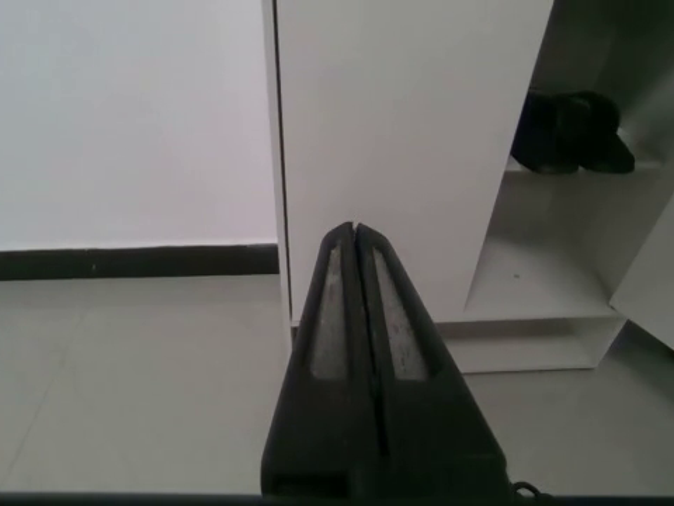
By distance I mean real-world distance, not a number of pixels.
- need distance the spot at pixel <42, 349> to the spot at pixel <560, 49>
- Approx. 110.3 centimetres.
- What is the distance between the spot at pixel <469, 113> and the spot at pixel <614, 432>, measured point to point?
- Approx. 62.2 centimetres.
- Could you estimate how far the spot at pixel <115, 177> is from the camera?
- Approx. 87.1 centimetres.
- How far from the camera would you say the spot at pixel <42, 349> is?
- Approx. 86.5 centimetres.
